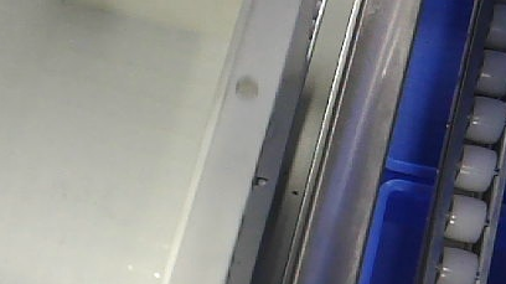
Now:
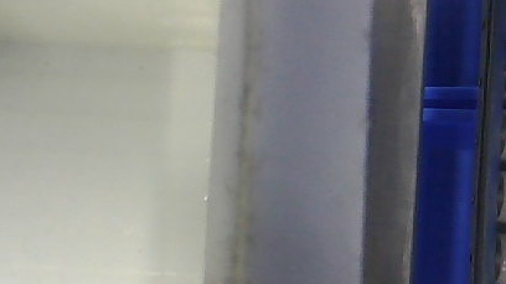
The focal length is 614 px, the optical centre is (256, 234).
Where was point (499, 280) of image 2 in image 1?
out of view
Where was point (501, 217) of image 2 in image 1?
[448, 232]
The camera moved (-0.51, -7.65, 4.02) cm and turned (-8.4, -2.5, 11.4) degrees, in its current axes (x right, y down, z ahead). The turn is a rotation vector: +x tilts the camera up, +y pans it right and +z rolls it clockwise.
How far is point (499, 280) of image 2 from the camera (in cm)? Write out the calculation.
In image 1: out of view, so can't triangulate
Depth ≈ 35.1 cm
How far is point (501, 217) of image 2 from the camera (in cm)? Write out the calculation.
In image 1: (448, 232)
Lens distortion: small
With the camera's turn undone = (448, 232) rotated by (8.4, 2.5, -11.4) degrees = (468, 99)
Shift in y = 99 - 217 = -118 px
Pixels from centre = 99 - 234 = -135 px
Depth = (focal length × move down - pixels from centre × move ahead) / shift = (614 × (-7.65) - (-135) × 4.02) / (-118) = (-4697.1 - (-542.7)) / (-118) = -4154.4 / (-118) = 35.2 cm
